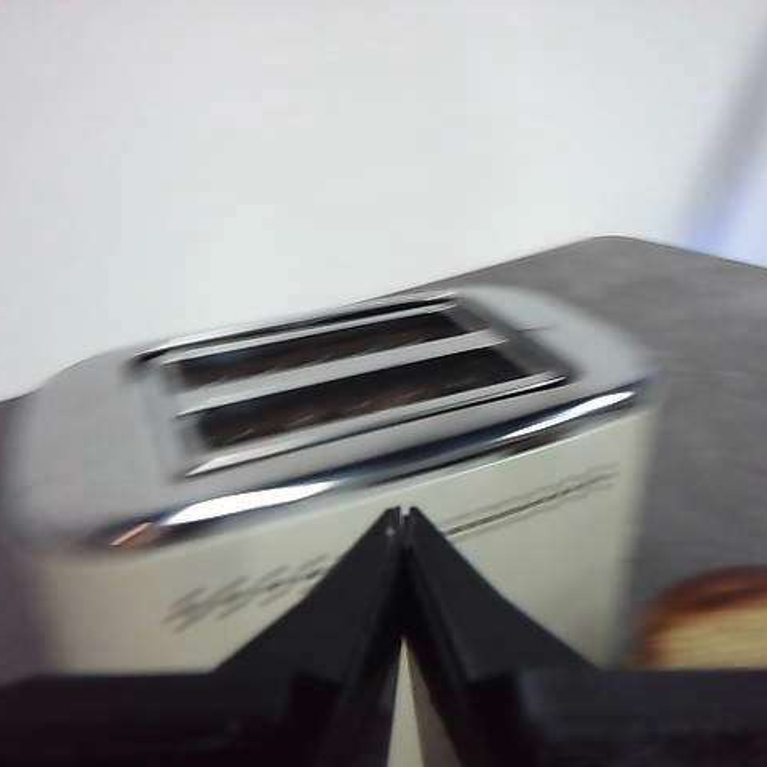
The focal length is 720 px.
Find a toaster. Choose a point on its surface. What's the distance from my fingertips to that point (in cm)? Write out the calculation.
Where the fingertips would meet: at (407, 558), depth ≈ 12.3 cm
Toaster: at (192, 475), depth ≈ 23.1 cm
Forward = object depth − fingertip depth = 23.1 − 12.3 = 10.8 cm
Right of the fingertips ≈ -6.8 cm
Down from the fingertips ≈ -0.1 cm
Distance = √(forward² + right² + down²) = √(10.8² + (-6.8)² + (-0.1)²) = 12.8 cm
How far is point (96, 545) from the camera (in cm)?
21.2
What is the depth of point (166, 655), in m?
0.23
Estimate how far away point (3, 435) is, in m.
0.63
